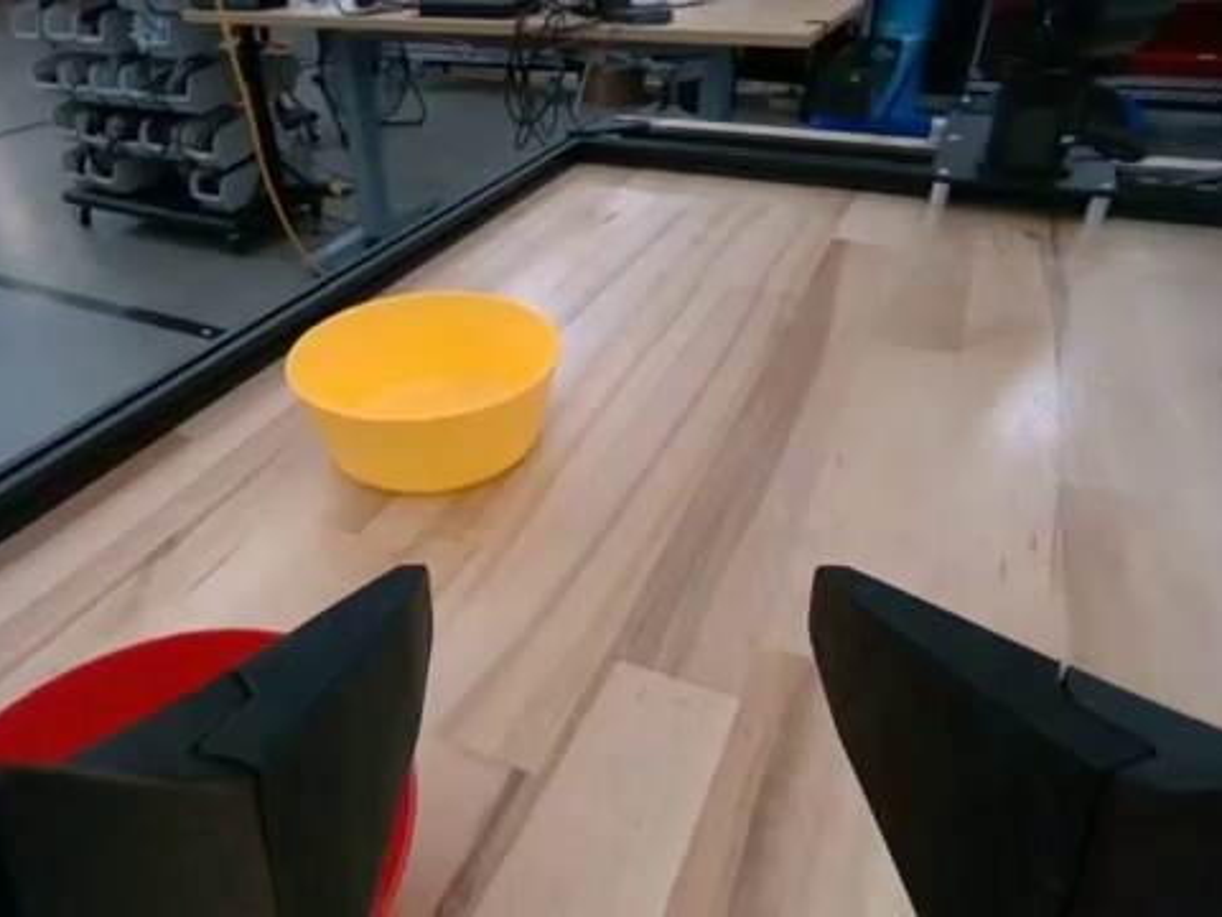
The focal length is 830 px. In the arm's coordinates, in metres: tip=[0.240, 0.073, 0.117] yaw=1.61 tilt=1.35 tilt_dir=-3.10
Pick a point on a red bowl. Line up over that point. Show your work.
Red bowl: pixel (105, 694)
Where the gripper would land: below the picture
Gap right in the picture: about -0.132 m
Gap up in the picture: about 0.071 m
Picture right, in the arm's axes = (cos(yaw), sin(yaw)) = (cos(1.61), sin(1.61)) = (-0.039, 0.999)
Picture up, in the arm's axes = (-sin(yaw), cos(yaw)) = (-0.999, -0.039)
Move = gap right * picture right + gap up * picture up = -0.132 * (-0.039, 0.999) + 0.071 * (-0.999, -0.039) = (-0.066, -0.135) m
Target = tip + move = (0.240, 0.073) + (-0.066, -0.135) = (0.174, -0.062) m
Length of the move = sqrt((-0.066)^2 + (-0.135)^2) = 0.150 m
Lined up already (within 0.02 m)? 0.150 >= 0.02, so no
